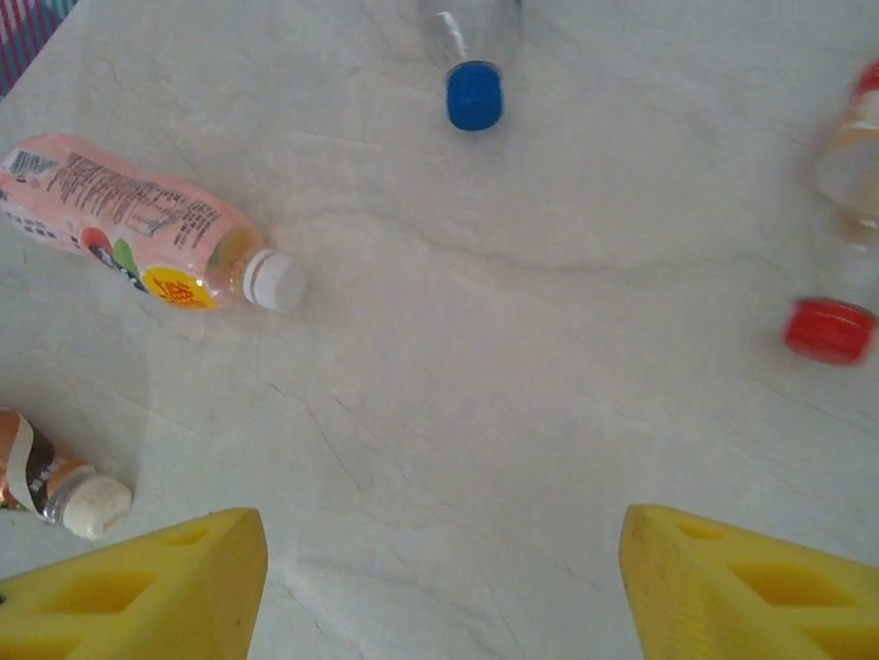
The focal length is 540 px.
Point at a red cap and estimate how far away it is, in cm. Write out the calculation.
Location: (828, 330)
Edges: (820, 360), (838, 301)
Apparent span = √((838 − 820)² + (360 − 301)²) = 62 px
True span ≈ 2.6 cm
Depth = focal length × true span / apparent span = 540 × 2.6 / 62 = 22.6 cm
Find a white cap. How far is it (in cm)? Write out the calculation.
Location: (99, 502)
Edges: (72, 491), (117, 521)
Apparent span = √((117 − 72)² + (521 − 491)²) = 54 px
True span ≈ 3.0 cm
Depth = focal length × true span / apparent span = 540 × 3.0 / 54 = 30.0 cm
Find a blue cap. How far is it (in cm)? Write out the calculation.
Location: (474, 95)
Edges: (447, 96), (501, 96)
Apparent span = 501 − 447 = 54 px
True span ≈ 2.9 cm
Depth = focal length × true span / apparent span = 540 × 2.9 / 54 = 29.0 cm
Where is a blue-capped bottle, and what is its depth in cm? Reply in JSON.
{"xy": [471, 35], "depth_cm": 28.5}
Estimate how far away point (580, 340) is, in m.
0.28
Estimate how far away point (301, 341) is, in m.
0.32
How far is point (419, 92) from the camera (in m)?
0.33
